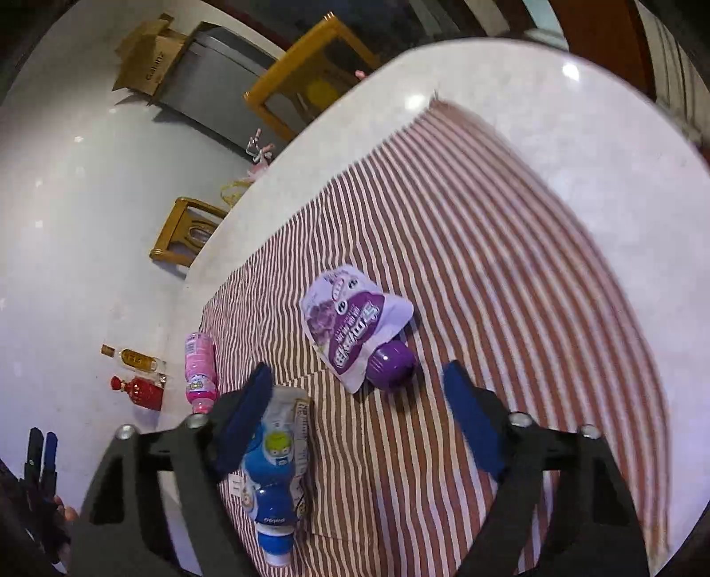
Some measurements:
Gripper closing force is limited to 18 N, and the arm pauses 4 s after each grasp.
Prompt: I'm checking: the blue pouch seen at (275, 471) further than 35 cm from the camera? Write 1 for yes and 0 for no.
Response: 0

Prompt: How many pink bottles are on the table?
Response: One

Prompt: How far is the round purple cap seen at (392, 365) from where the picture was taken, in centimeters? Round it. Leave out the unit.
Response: 16

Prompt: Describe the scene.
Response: A dark gripper reaches over a pale table partly covered by a striped cloth. A purple and white pouch lies on the cloth, with a blue packaged item to its left and a pink bottle near the table's edge. Wooden chairs, a grey box-like object and a cardboard box are in the background.

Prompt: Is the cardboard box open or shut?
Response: The cardboard box is open, with its flaps sticking out.

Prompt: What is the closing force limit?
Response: 18 N

